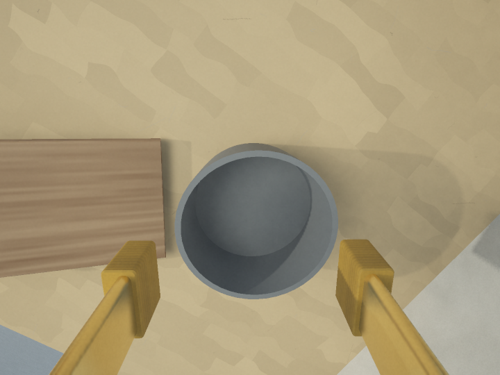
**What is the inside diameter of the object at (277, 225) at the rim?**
approximately 78 mm

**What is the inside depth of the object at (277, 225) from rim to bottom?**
approximately 35 mm

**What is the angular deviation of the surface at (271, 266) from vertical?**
approximately 6°

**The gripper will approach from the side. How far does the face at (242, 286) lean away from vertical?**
approximately 5°

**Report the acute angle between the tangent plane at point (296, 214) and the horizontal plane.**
approximately 0°

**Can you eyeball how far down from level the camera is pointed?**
approximately 71°

